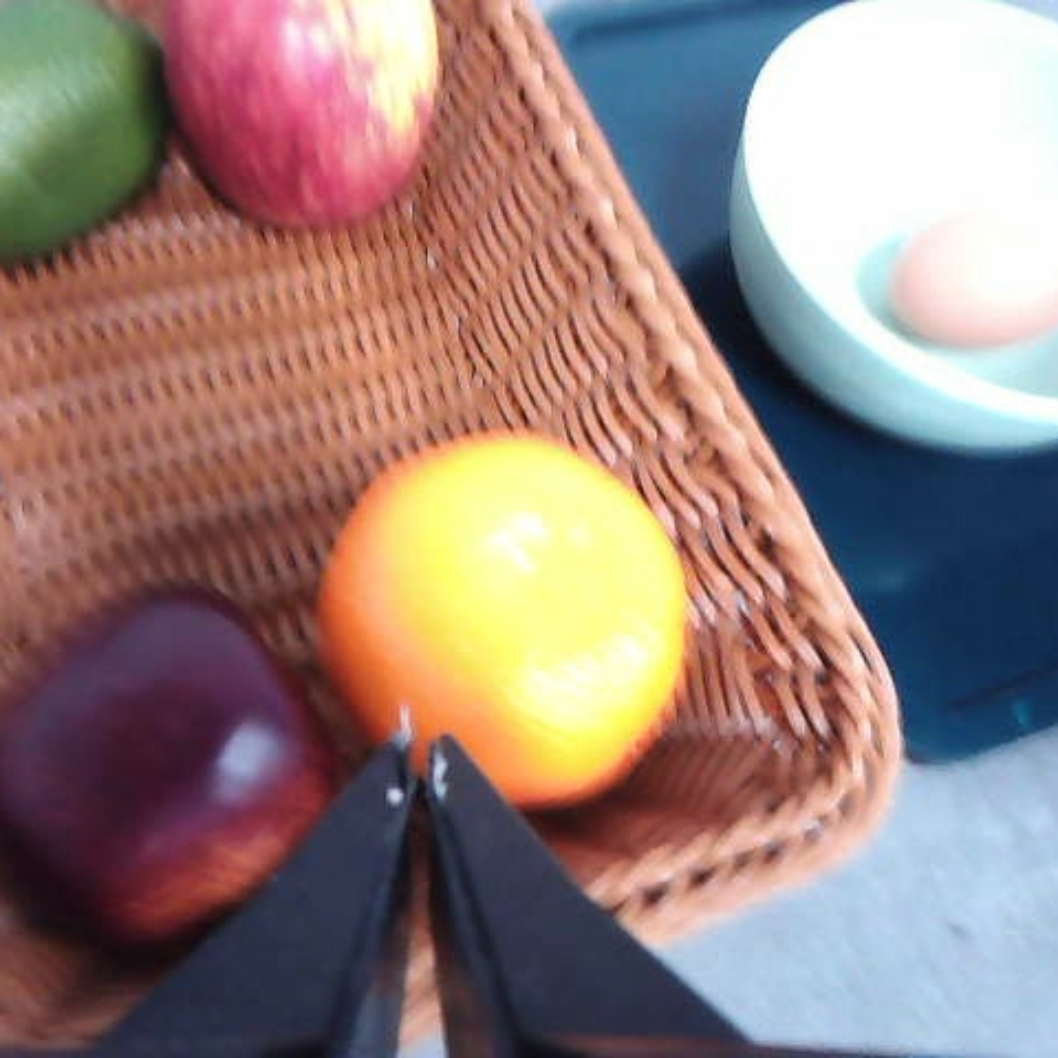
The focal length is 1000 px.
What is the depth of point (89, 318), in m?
0.275
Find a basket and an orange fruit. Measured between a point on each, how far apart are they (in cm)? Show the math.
Basket: pixel (225, 439), depth ≈ 26.5 cm
Orange fruit: pixel (501, 613), depth ≈ 19.0 cm
Gap in the image plane ≈ 7.8 cm
Depth gap = 26.5 − 19.0 = 7.5 cm
Total distance = √(gap in the image plane² + depth gap²) = √(7.8² + 7.5²) = 10.8 cm
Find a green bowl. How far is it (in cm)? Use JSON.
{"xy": [931, 221], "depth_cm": 32.2}
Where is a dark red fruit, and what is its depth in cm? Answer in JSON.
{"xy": [153, 761], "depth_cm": 17.2}
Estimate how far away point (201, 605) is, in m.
0.190
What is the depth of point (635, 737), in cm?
19.8
